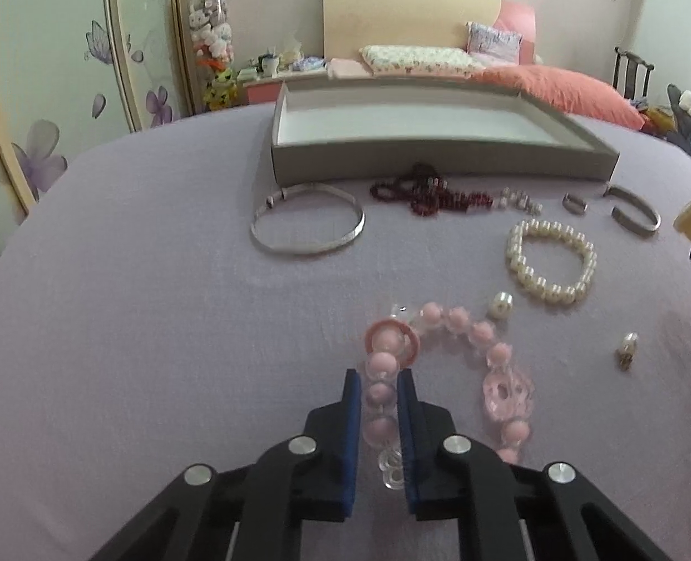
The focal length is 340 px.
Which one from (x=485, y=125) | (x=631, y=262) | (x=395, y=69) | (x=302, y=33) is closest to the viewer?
(x=631, y=262)

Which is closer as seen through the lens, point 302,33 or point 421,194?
point 421,194

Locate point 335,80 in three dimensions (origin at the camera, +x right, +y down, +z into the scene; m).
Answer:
(-0.017, -0.244, 0.368)

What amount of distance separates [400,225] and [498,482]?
17.3 centimetres

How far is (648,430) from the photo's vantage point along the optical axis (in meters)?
0.106

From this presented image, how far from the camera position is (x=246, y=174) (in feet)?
0.871

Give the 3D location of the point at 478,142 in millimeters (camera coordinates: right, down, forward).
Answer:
(98, -106, 230)

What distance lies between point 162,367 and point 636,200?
1.328 ft

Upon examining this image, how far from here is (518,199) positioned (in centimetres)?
22.9

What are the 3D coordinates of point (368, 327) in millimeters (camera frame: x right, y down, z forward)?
(11, 22, 159)

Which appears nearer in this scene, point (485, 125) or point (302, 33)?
point (485, 125)

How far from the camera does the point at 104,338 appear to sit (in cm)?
15.9

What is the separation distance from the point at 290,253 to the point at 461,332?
4.10 inches

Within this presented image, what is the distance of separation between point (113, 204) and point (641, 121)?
1794mm

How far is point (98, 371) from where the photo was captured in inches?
5.68

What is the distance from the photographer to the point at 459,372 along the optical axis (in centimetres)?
14.0

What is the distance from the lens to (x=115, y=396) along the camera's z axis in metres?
0.135

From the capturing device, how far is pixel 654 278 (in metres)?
0.174

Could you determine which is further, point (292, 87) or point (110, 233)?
point (292, 87)

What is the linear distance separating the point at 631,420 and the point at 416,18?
231.9 centimetres

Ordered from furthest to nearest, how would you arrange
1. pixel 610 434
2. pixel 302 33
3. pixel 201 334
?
pixel 302 33, pixel 201 334, pixel 610 434

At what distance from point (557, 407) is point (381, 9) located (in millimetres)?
2260

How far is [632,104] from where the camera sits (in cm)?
153.9
